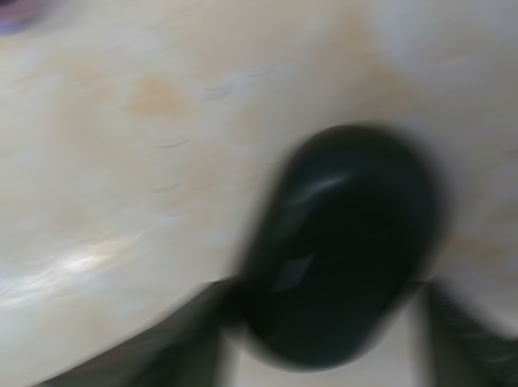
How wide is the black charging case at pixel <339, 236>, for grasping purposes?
0.039 m

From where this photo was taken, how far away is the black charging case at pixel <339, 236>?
0.121 m

